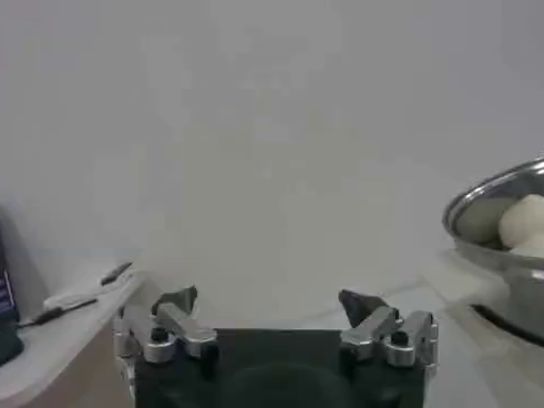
pixel (x=229, y=60) camera depth: 67.7 cm
farther of pixel (x=289, y=138) and pixel (x=471, y=328): pixel (x=289, y=138)
pixel (x=50, y=164) camera range: 73.3 cm
